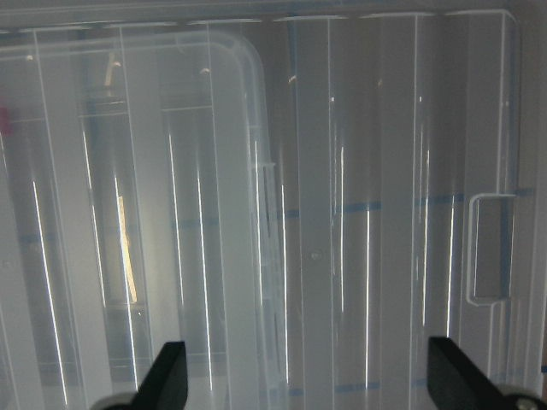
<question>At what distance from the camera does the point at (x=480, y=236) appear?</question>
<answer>Looks like 0.491 m.</answer>
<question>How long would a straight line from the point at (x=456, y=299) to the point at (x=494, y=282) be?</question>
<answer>Roughly 0.052 m in a straight line.</answer>
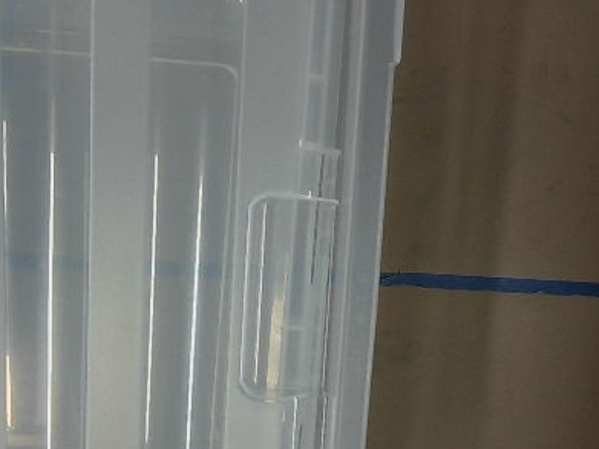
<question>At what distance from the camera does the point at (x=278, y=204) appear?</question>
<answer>Looks like 0.350 m.</answer>
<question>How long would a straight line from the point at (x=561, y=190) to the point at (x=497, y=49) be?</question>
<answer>Roughly 0.104 m in a straight line.</answer>
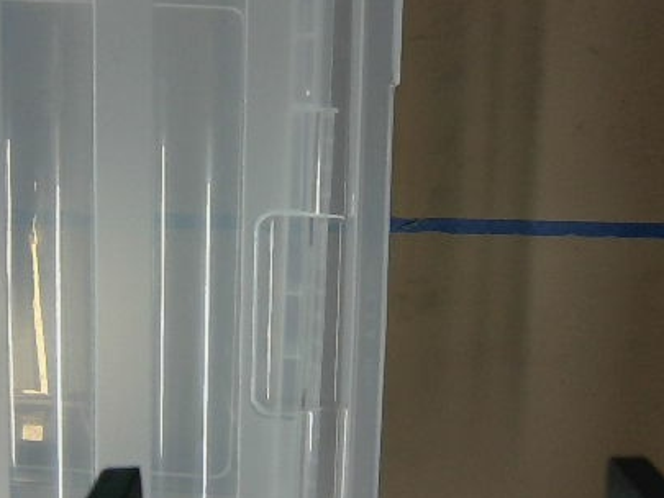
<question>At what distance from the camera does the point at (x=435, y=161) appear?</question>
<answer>Looks like 0.487 m.</answer>
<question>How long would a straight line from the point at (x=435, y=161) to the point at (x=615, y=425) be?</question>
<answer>Roughly 0.216 m in a straight line.</answer>
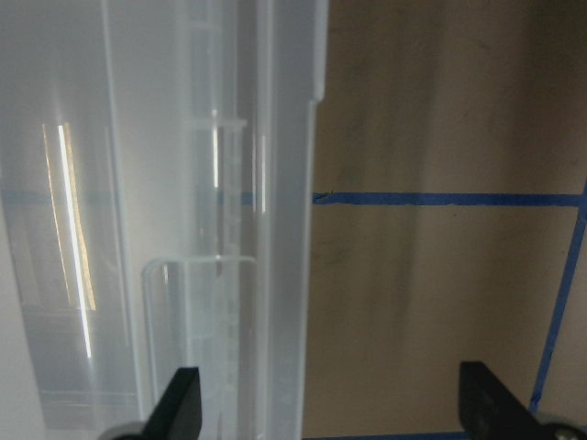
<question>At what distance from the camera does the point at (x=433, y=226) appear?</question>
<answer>Looks like 0.345 m.</answer>
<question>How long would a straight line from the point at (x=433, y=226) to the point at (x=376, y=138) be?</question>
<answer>Roughly 0.088 m in a straight line.</answer>
